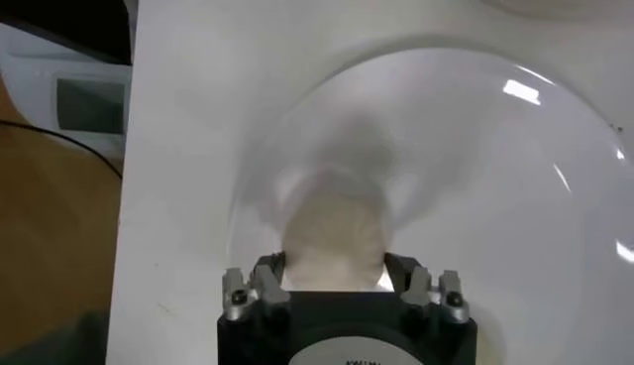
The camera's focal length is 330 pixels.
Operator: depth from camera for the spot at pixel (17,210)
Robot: 95cm.
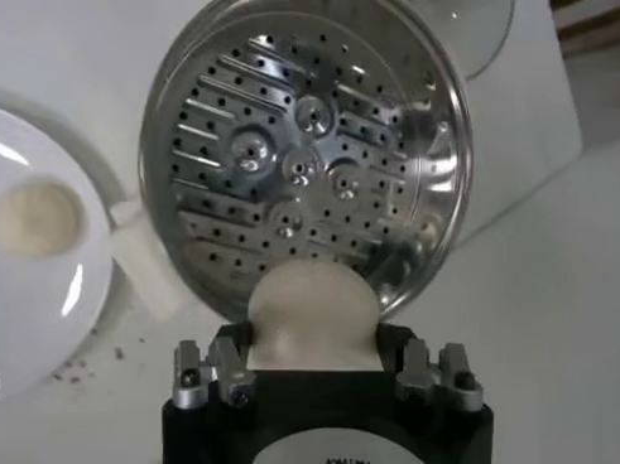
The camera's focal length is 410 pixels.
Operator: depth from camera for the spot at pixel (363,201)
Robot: 44cm.
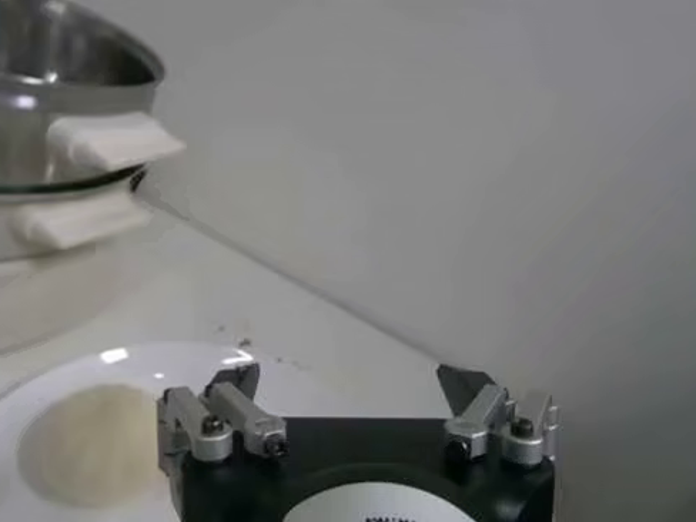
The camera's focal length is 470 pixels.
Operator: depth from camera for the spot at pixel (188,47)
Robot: 55cm.
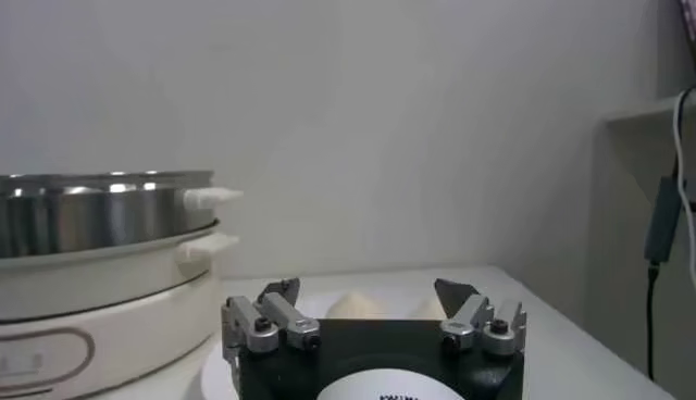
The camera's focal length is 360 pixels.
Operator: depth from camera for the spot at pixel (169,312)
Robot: 39cm.
